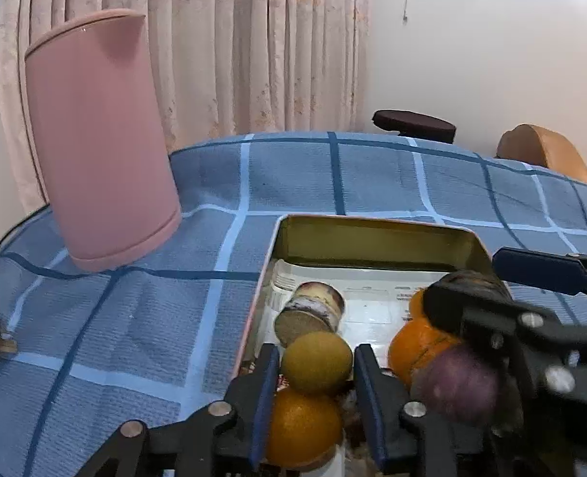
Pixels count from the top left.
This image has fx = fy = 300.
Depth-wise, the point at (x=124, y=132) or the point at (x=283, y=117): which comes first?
The point at (x=124, y=132) sits closer.
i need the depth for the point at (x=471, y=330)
That's 3.2 inches.
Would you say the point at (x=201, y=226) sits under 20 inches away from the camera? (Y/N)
Y
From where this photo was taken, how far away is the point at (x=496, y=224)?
It's about 11.7 inches away.
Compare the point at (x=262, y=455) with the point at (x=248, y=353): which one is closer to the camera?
The point at (x=262, y=455).
